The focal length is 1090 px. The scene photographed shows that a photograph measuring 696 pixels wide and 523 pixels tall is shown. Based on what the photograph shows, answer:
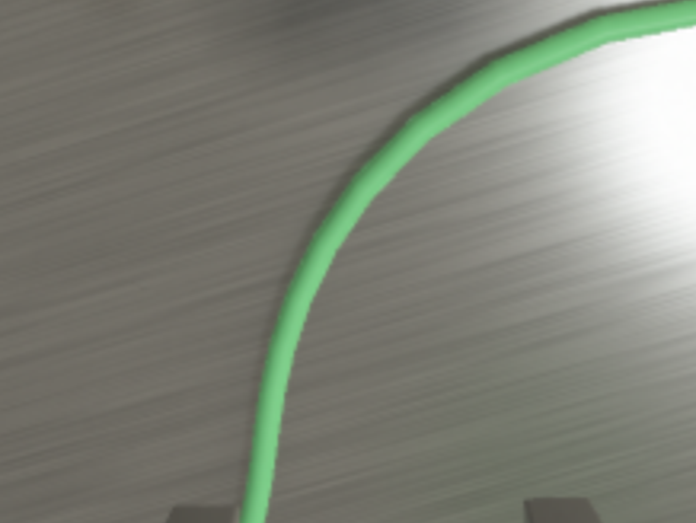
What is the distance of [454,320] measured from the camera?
280 millimetres

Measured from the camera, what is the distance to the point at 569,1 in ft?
0.807

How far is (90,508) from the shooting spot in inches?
11.96

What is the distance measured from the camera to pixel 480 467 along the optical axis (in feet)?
0.974

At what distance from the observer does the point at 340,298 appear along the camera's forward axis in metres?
0.278

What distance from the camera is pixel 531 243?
27.1 cm
